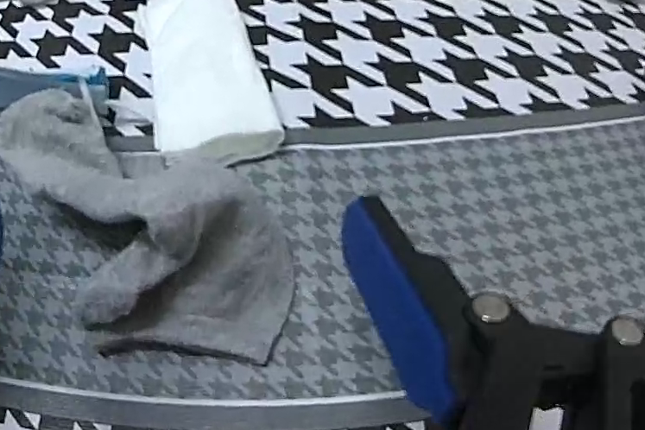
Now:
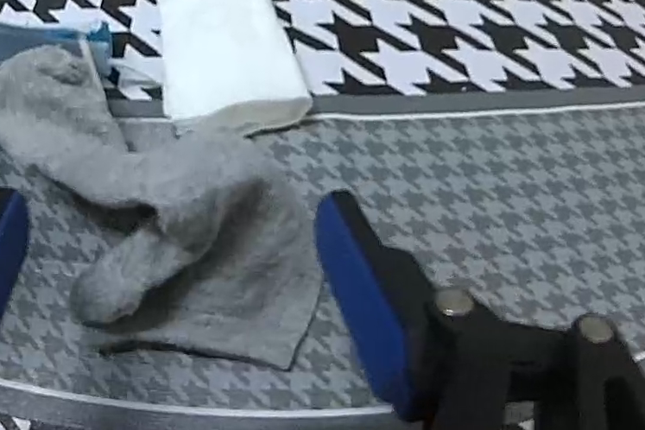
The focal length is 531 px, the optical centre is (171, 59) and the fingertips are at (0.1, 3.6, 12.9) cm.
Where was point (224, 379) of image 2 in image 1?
[209, 374]
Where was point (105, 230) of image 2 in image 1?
[105, 248]
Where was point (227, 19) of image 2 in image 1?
[211, 63]
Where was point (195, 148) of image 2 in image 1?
[181, 174]
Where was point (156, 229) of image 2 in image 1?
[147, 239]
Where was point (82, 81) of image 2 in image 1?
[83, 119]
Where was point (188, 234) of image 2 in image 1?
[174, 242]
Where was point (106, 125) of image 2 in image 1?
[104, 158]
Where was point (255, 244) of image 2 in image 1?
[232, 254]
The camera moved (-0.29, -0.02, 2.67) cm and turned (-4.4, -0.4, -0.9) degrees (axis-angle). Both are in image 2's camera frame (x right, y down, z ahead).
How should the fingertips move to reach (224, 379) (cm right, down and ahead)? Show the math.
Same point in image 1: (209, 374)
Lens distortion: noticeable, but triangulation still works here
Corrected for the turn = (209, 374) rotated by (4.4, 0.4, 0.9) degrees = (207, 322)
Disparity in y = 322 - 379 = -57 px
Pixels from centre = 322 - 59 = 263 px
Depth = (focal length × move down - pixels from centre × move ahead) / disparity = (531 × (-0.02) - 263 × 2.67) / (-57) = (-10.62 - 702.21) / (-57) = -712.83 / (-57) = 12.5 cm
Right of the camera ≈ 1.4 cm
Down from the camera ≈ 8.7 cm
From the fingertips = (right, down, depth) - fingertips = (1.4, 8.7, 12.5) - (0.1, 3.6, 12.9) = (1.3, 5.1, -0.4) cm
Is that point where the fingertips would close? no
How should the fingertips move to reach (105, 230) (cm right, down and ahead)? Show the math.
Same point in image 1: (105, 248)
Lens distortion: too large to triangulate
Depth ≈ 16.8 cm
Right of the camera ≈ -2.2 cm
Down from the camera ≈ 5.6 cm
From the fingertips = (right, down, depth) - fingertips = (-2.2, 5.6, 16.8) - (0.1, 3.6, 12.9) = (-2.3, 2.0, 3.9) cm
Is that point where the fingertips would close? no
